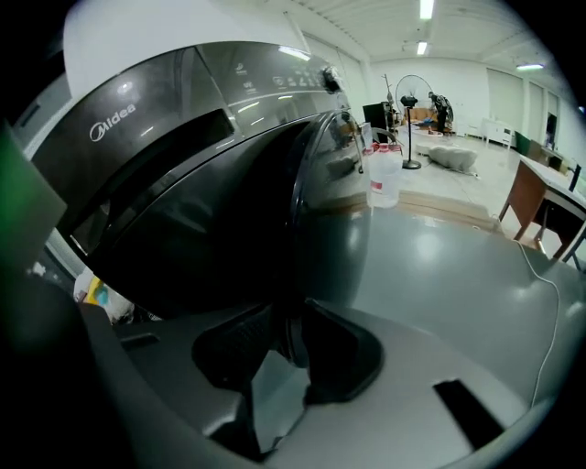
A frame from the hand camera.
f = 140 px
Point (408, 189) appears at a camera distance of one hundred forty-eight centimetres.
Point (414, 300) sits forty-seven centimetres from the camera.
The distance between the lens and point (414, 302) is forty-seven centimetres.
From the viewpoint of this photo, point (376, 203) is one hundred ten centimetres away.
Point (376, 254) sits seventy-one centimetres from the camera.
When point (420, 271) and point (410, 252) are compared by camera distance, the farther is point (410, 252).
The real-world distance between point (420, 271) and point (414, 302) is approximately seventeen centimetres.
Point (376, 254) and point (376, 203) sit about sixty centimetres from each other.
